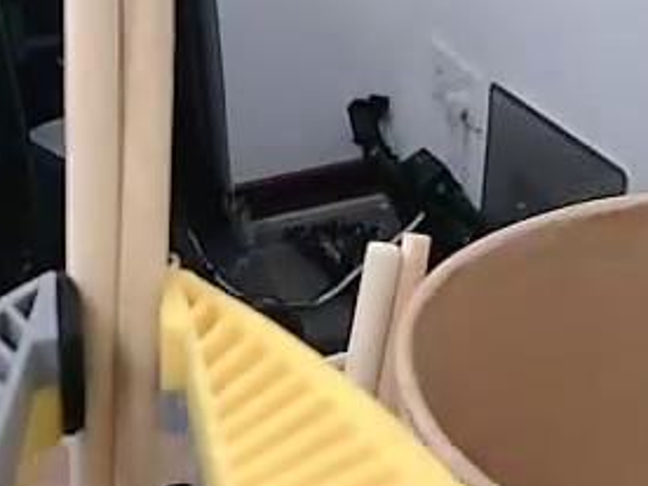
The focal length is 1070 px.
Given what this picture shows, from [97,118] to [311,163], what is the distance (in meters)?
1.785

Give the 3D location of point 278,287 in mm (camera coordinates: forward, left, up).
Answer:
(1766, 75, -73)

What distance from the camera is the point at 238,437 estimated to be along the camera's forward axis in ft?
0.337

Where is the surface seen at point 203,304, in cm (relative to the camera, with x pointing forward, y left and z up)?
(12.3, 1.4, -0.7)

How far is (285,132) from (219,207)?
18.0cm

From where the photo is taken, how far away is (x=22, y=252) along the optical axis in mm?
425

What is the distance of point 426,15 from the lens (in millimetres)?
1606

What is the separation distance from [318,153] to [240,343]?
1790 mm

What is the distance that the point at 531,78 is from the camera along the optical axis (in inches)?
54.70

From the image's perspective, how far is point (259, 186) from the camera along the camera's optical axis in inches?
75.19

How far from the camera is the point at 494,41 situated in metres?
1.453

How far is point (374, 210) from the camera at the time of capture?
6.439ft

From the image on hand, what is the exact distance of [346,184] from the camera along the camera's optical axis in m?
1.961

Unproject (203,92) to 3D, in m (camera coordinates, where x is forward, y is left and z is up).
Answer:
(1.775, 0.200, 0.251)

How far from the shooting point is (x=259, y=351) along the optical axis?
11.5 cm
